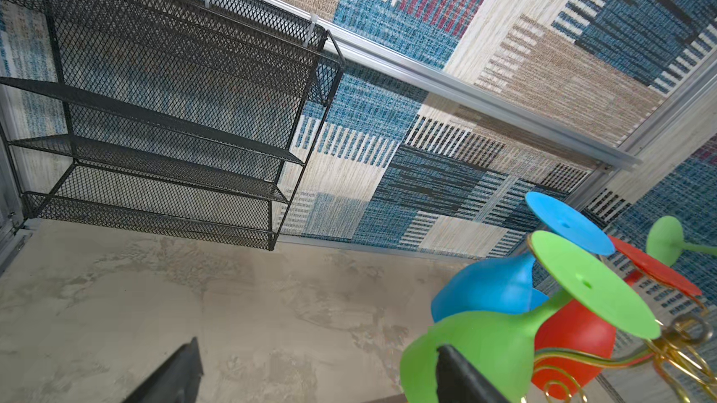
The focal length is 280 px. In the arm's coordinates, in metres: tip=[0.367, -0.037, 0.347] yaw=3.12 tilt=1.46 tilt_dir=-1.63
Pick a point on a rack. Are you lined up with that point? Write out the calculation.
Rack: pixel (192, 72)
Going straight down, the gripper lands: below the picture
Offset right in the picture ≈ -0.176 m
Offset up in the picture ≈ 0.405 m
Picture right, in the arm's axes = (cos(yaw), sin(yaw)) = (cos(3.12), sin(3.12)) = (-1.000, 0.022)
Picture up, in the arm's axes = (-sin(yaw), cos(yaw)) = (-0.022, -1.000)
Move = offset right × picture right + offset up × picture up = -0.176 × (-1.000, 0.022) + 0.405 × (-0.022, -1.000) = (0.167, -0.409) m
Goal = tip + move = (0.367, -0.037) + (0.167, -0.409) = (0.534, -0.446) m
Distance to move = √(0.167² + (-0.409)²) = 0.442 m
Lined up (within 0.02 m)? 0.442 ≥ 0.02, so no
